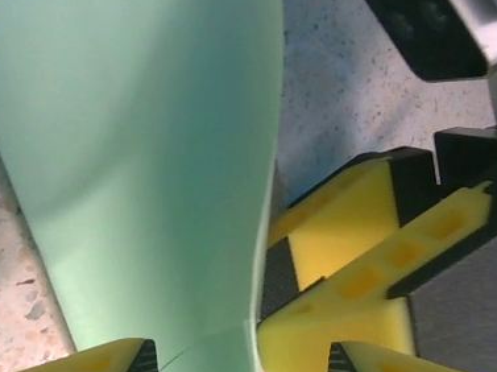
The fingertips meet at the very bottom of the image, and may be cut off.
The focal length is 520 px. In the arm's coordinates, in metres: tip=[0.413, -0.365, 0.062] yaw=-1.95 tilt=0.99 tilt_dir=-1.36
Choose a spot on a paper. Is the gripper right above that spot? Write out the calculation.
Paper: pixel (128, 89)
Where the gripper would land: (89, 318)
Offset right in the picture ≈ 0.010 m
Offset up in the picture ≈ 0.057 m
Picture right, in the arm's axes = (cos(yaw), sin(yaw)) = (cos(-1.95), sin(-1.95)) = (-0.370, -0.929)
Picture up, in the arm's axes = (-sin(yaw), cos(yaw)) = (0.929, -0.370)
Move = offset right × picture right + offset up × picture up = 0.010 × (-0.370, -0.929) + 0.057 × (0.929, -0.370) = (0.049, -0.030) m
Target = tip + move = (0.413, -0.365) + (0.049, -0.030) = (0.462, -0.395) m
Distance to move = √(0.049² + (-0.030)²) = 0.057 m
Lined up (within 0.02 m)? 0.057 ≥ 0.02, so no
